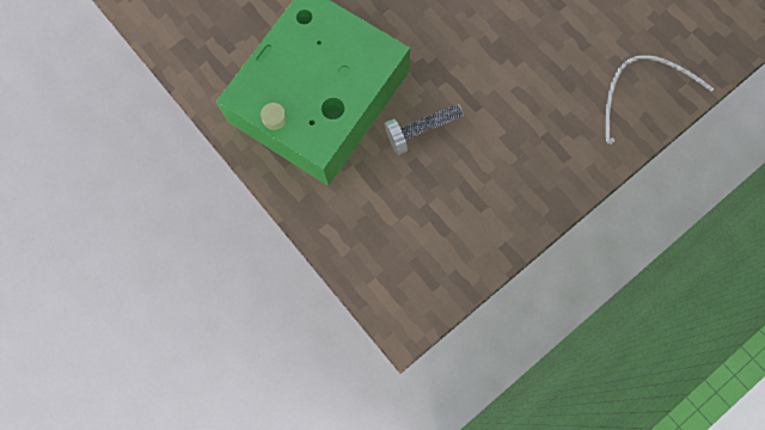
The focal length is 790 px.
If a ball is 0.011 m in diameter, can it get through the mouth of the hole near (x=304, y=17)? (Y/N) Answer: Y
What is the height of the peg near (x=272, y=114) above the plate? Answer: 0.016 m
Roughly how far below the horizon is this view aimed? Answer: 75°
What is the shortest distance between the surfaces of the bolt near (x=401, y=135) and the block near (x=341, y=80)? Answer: 0.019 m
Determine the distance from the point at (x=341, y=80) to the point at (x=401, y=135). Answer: 0.108 m
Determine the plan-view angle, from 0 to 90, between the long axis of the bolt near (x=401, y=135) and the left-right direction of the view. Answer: 23°
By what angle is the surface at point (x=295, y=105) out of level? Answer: 0°
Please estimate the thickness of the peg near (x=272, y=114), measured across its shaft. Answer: 0.031 m
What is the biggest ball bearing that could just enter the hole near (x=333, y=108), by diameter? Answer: 0.031 m
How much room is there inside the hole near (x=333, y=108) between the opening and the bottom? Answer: 0.038 m
